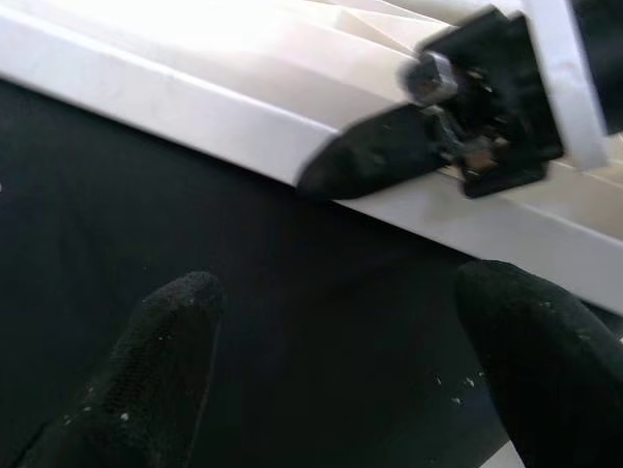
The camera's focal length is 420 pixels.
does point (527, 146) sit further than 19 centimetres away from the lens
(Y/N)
N

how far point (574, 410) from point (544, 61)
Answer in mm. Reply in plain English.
Point (544, 61) lies at a distance from point (574, 410) of about 97 millimetres.

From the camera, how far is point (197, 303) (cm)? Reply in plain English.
From where the picture was taken, point (197, 303) is about 8.0 centimetres away.

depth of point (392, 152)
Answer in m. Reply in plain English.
Point (392, 152) has a depth from the camera of 0.159 metres.

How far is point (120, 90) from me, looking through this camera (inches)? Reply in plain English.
The z-distance from the camera to point (120, 90) is 8.1 inches.

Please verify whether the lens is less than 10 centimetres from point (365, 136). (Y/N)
N

